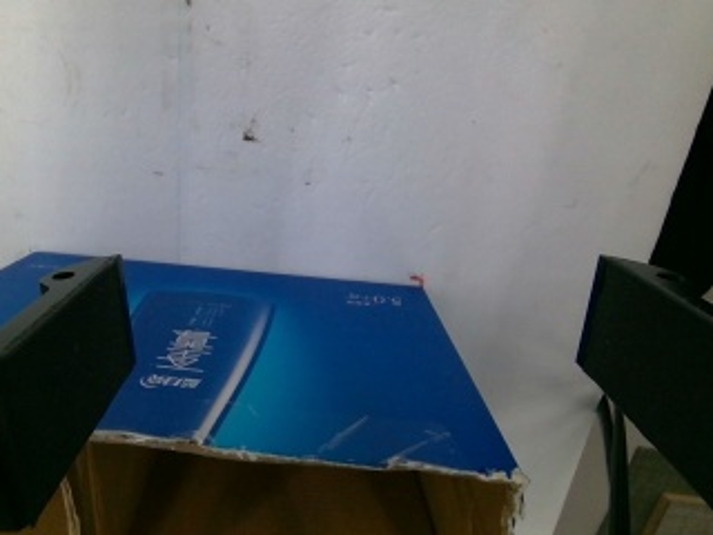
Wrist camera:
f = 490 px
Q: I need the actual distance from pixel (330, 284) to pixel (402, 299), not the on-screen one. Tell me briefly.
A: Just about 0.044 meters.
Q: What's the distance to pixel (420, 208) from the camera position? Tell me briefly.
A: I'd estimate 0.297 meters.
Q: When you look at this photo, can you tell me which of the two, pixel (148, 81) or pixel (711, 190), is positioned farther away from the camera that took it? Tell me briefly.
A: That's pixel (711, 190).
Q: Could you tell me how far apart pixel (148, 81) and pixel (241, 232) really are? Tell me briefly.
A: Close to 0.099 meters.
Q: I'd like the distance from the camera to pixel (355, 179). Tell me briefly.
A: Approximately 0.287 meters.
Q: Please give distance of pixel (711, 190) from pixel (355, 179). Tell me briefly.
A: About 0.237 meters, straight-line.
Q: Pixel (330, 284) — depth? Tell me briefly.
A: Approximately 0.296 meters.
